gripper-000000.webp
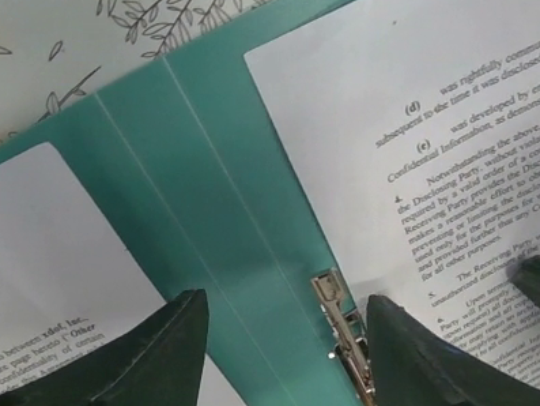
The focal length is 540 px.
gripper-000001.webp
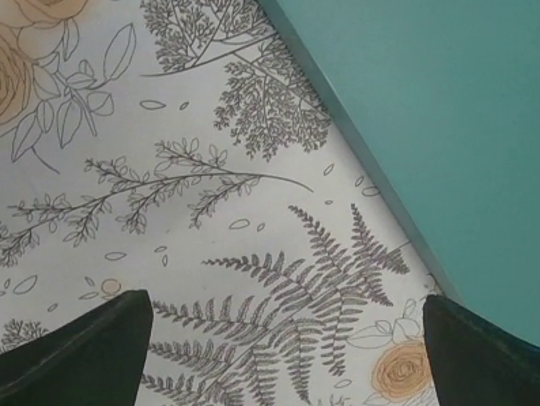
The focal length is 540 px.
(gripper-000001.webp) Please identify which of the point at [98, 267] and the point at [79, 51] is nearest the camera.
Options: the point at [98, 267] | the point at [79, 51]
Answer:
the point at [79, 51]
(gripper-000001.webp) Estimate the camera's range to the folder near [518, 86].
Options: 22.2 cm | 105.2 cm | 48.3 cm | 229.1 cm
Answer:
22.2 cm
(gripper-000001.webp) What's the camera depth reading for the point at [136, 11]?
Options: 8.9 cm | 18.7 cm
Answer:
18.7 cm
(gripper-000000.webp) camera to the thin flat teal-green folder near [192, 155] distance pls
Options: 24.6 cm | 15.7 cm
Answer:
15.7 cm
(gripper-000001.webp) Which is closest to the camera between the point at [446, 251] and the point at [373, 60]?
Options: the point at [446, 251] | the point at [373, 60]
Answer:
the point at [373, 60]
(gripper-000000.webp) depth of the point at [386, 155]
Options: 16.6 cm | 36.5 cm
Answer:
16.6 cm
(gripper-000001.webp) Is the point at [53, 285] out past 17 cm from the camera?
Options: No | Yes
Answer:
Yes
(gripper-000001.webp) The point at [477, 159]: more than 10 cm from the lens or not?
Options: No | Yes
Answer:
Yes
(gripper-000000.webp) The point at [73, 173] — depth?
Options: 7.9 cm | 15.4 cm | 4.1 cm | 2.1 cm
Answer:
15.4 cm
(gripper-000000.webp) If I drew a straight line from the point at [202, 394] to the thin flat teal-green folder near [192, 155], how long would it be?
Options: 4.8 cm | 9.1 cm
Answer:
9.1 cm
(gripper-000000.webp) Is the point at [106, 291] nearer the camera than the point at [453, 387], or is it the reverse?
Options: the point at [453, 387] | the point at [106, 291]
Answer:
the point at [453, 387]
